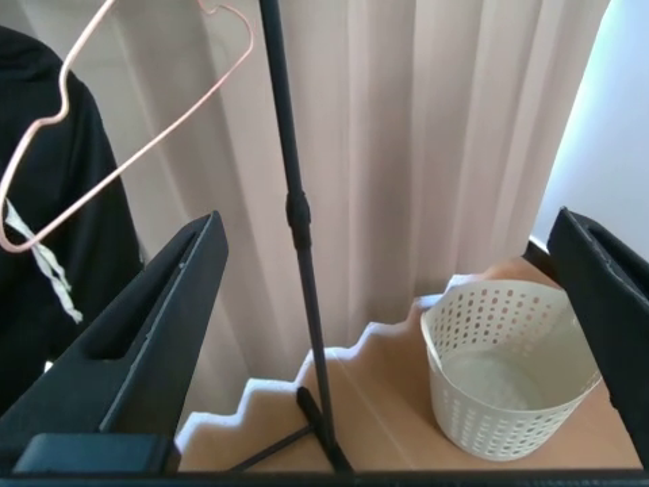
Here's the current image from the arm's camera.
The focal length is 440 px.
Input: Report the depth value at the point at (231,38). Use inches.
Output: From where the picture was taken, the point at (231,38) is about 27.0 in away.
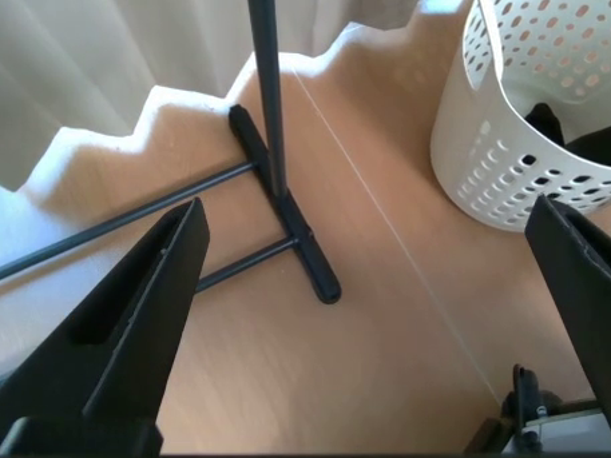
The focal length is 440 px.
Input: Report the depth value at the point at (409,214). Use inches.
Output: From where the picture was taken, the point at (409,214) is about 31.3 in away.
